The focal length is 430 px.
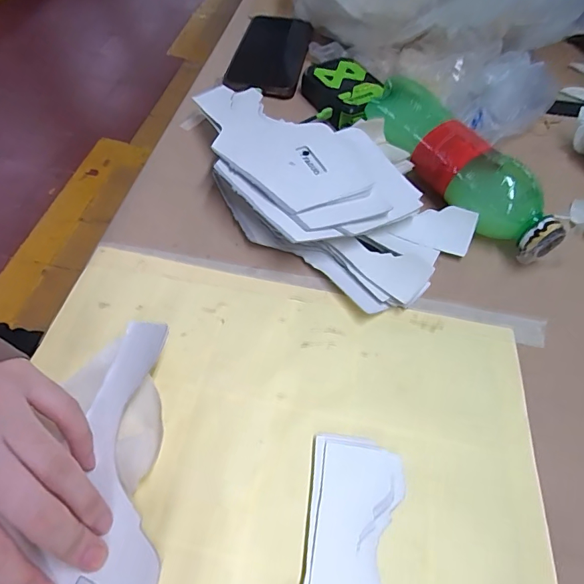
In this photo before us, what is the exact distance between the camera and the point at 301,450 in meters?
0.249

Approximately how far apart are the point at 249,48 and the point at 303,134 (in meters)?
0.394

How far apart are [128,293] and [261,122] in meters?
0.192

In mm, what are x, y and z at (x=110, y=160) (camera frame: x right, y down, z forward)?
(-604, -435, 1387)

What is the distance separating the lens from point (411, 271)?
1.038ft

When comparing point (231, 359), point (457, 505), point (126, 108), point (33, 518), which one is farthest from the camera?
point (126, 108)

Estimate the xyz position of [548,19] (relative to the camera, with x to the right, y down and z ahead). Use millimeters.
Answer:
(242, -257, 415)

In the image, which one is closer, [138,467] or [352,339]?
[138,467]

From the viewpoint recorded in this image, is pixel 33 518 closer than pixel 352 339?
Yes

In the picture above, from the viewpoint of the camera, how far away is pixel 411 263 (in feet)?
1.054

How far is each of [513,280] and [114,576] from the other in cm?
33.2

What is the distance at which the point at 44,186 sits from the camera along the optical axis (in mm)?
1354

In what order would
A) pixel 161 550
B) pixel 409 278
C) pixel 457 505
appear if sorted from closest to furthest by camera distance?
pixel 161 550 < pixel 457 505 < pixel 409 278

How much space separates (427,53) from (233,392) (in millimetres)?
393

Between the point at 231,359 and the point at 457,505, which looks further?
the point at 231,359

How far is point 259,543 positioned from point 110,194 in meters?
1.337

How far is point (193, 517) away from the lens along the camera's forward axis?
0.739 ft

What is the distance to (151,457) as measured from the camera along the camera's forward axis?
230 mm

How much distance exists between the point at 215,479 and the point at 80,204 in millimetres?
1274

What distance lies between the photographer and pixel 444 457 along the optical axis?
0.253 m

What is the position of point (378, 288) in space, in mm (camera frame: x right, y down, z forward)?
(63, -3, 319)

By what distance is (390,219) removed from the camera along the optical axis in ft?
1.082

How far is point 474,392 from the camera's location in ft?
0.917
